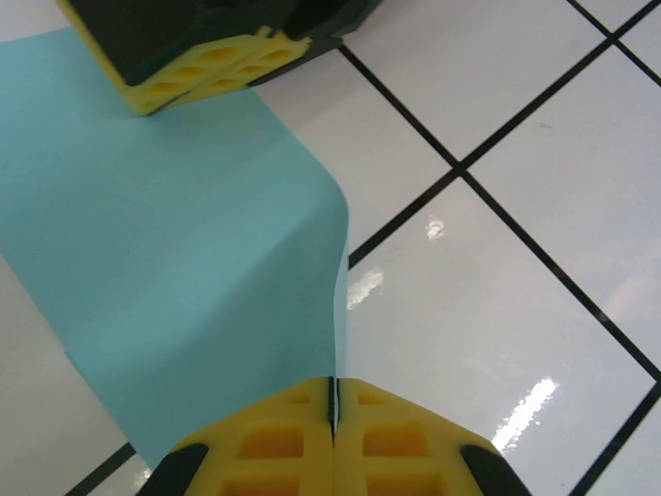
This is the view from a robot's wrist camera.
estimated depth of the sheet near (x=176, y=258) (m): 0.130
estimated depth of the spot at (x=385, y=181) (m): 0.146
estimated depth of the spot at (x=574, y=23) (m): 0.175
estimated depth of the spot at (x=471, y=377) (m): 0.131
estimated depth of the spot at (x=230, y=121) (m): 0.145
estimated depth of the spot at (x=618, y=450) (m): 0.130
